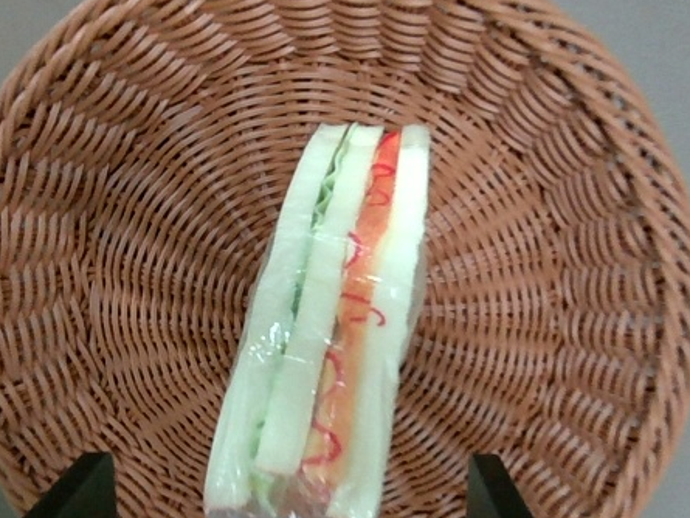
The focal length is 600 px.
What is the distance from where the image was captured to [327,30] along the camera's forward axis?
0.794 ft

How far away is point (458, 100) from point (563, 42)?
0.06 meters

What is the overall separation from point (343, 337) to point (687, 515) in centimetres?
22.5

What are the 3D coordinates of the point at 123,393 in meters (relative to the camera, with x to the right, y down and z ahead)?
(-0.105, 0.064, 0.282)

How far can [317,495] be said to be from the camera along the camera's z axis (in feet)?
0.52

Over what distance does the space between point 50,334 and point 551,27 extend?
9.47 inches

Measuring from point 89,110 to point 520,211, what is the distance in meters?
0.18

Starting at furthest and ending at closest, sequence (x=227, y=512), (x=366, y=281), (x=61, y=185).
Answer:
(x=61, y=185) → (x=366, y=281) → (x=227, y=512)

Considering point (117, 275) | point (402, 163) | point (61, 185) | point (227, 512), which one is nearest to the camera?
point (227, 512)

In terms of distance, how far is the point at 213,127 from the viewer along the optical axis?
26.3 centimetres

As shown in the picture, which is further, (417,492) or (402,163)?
(417,492)

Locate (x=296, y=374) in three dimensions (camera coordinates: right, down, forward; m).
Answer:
(-0.014, 0.033, 0.171)

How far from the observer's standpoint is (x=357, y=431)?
16.7cm

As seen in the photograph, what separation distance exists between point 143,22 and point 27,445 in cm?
18.1

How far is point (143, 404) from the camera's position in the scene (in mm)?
282

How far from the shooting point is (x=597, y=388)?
0.809ft

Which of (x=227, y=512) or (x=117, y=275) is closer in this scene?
(x=227, y=512)

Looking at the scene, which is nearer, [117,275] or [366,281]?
[366,281]

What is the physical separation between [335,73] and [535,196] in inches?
3.94

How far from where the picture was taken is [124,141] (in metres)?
0.26

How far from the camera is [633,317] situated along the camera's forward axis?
233 mm

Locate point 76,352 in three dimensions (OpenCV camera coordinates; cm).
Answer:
(-12.6, 4.4, 28.0)

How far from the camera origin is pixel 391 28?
235 mm
